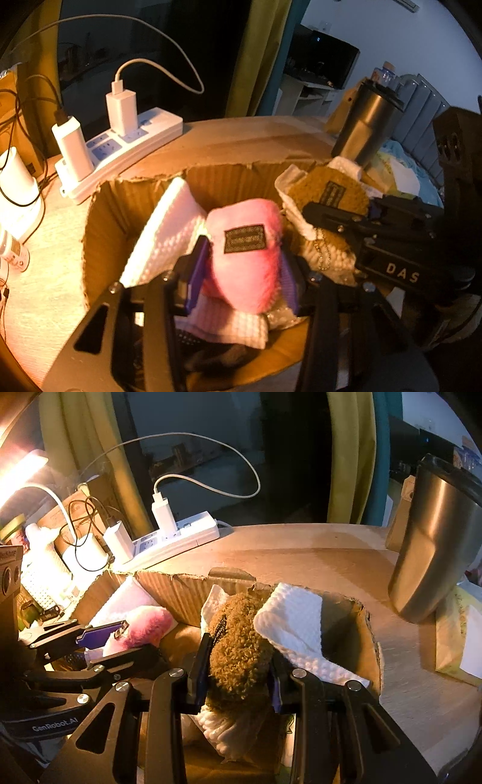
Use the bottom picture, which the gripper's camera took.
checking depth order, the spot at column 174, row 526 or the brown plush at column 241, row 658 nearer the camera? brown plush at column 241, row 658
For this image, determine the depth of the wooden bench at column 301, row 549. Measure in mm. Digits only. 248
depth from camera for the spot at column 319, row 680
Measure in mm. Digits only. 68
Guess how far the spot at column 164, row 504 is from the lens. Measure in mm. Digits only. 252
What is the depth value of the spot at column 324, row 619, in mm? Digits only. 116
